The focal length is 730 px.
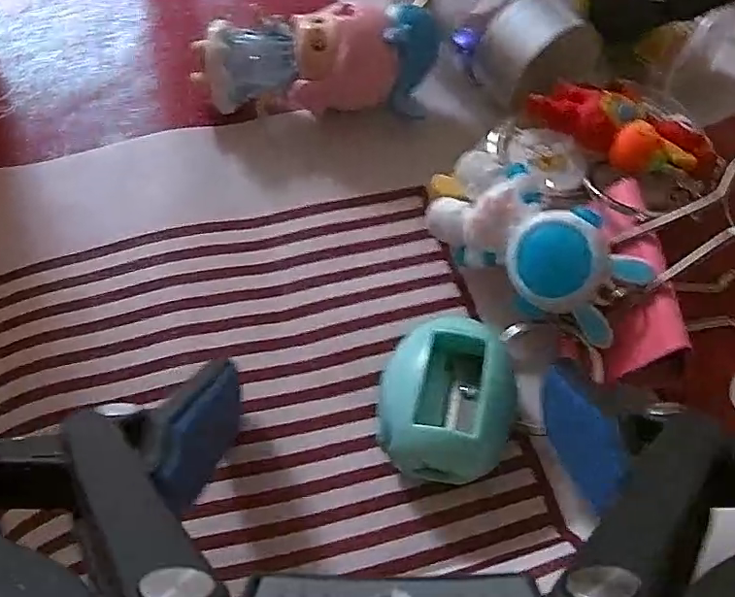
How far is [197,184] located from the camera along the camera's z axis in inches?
8.07

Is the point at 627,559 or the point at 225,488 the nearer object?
the point at 627,559

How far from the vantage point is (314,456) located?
16.6cm

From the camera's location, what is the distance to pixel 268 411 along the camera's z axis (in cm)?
17.1

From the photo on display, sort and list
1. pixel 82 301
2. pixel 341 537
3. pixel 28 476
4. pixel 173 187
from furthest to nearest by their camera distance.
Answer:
1. pixel 173 187
2. pixel 82 301
3. pixel 341 537
4. pixel 28 476

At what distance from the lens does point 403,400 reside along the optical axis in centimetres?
15.3

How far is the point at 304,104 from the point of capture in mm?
210

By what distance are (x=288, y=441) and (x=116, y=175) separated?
0.097m

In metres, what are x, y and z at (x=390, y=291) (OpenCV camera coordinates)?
(0.006, -0.002, 0.189)

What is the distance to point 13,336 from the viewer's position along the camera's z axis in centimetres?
17.7

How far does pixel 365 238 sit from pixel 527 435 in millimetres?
69

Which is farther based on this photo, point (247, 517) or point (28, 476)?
point (247, 517)

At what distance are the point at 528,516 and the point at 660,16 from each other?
0.128 metres

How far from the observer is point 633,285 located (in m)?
0.162

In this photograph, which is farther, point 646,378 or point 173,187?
point 173,187

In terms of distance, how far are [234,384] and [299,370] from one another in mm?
35

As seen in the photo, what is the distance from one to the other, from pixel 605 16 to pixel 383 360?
0.113m

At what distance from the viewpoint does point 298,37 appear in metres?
0.202

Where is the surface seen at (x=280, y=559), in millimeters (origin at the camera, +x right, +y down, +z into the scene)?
(-19, 57, 152)

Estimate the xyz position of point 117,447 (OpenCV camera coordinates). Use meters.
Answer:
(-0.033, 0.021, 0.093)

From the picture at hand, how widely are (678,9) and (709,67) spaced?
83 mm

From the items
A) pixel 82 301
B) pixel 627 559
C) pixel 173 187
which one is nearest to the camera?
pixel 627 559

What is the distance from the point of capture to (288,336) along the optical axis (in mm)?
181
